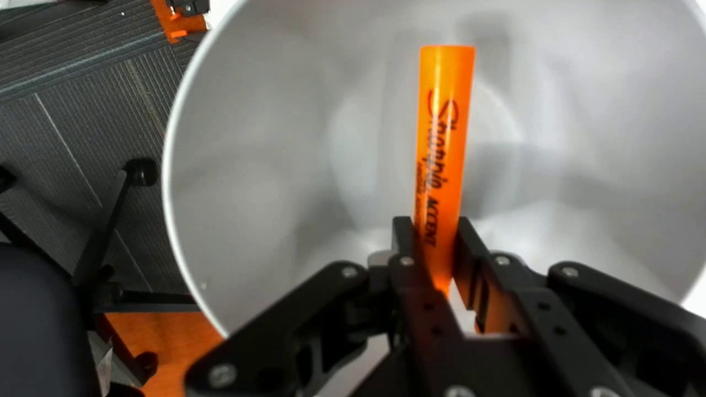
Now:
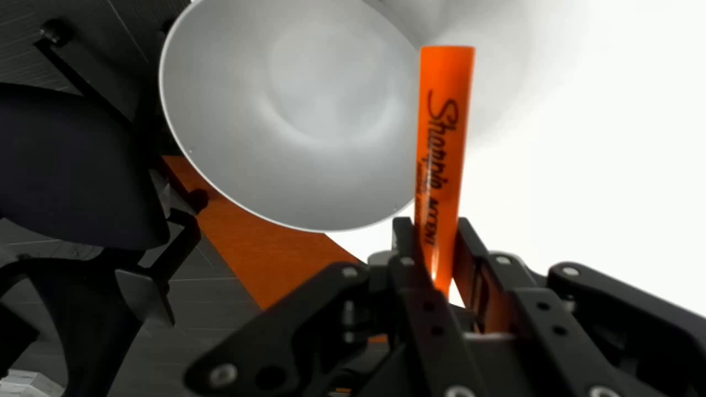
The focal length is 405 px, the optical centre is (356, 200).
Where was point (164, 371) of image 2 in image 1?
out of view
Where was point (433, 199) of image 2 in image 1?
moved
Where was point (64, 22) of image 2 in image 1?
[7, 168]
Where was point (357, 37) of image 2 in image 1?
[480, 89]
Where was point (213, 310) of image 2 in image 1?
out of view
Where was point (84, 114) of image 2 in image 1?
[11, 266]
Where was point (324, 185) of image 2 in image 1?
hidden
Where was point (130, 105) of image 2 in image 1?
[73, 255]
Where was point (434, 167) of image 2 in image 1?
moved
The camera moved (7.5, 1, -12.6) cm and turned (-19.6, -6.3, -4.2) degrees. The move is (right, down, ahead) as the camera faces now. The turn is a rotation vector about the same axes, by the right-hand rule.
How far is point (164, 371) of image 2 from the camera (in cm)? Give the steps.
Same point in image 1: out of view, so can't triangulate
Depth by eye ≈ 334.0 cm
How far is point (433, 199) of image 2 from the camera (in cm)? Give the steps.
Same point in image 1: it moved, so can't triangulate
Depth by eye ≈ 14.9 cm
